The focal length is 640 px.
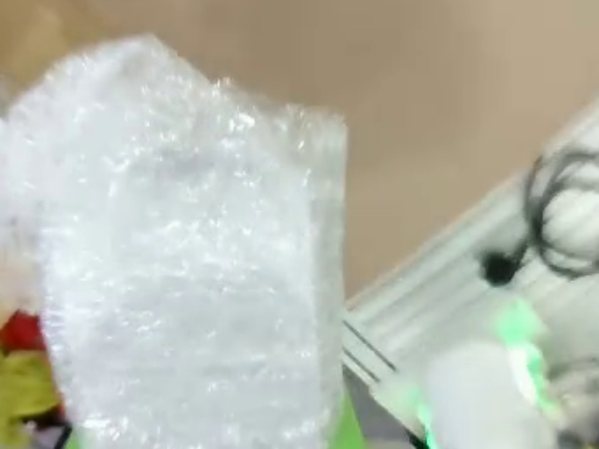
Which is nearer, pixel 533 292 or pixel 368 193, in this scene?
pixel 368 193

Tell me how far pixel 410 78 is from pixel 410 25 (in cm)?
4.4

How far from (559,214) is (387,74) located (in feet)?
1.040

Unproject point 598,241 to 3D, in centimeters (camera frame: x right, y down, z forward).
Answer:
(35.9, 1.9, 71.2)

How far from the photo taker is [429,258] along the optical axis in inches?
29.12

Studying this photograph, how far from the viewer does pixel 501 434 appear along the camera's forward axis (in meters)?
0.651

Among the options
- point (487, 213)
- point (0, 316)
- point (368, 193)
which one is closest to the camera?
point (368, 193)

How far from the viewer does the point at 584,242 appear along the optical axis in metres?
0.714

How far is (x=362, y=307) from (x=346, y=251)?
209mm

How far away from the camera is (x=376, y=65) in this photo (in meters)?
0.507

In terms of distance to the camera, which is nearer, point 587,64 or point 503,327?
point 587,64

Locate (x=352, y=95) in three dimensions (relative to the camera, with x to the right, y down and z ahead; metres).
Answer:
(0.045, -0.106, 0.520)

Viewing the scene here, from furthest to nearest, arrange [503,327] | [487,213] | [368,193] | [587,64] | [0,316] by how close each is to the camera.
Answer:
[503,327] > [487,213] > [0,316] > [368,193] > [587,64]

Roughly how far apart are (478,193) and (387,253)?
101mm

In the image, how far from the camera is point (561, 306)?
0.756 meters

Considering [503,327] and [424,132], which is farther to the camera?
[503,327]

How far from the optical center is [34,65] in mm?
519

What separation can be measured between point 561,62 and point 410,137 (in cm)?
14.5

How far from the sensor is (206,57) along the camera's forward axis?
512 mm

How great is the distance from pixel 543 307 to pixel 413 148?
1.133 feet

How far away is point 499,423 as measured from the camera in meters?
0.663

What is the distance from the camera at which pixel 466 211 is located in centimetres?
56.3

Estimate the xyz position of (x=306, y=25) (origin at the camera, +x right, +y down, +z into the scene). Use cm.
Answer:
(0.8, -15.8, 49.4)
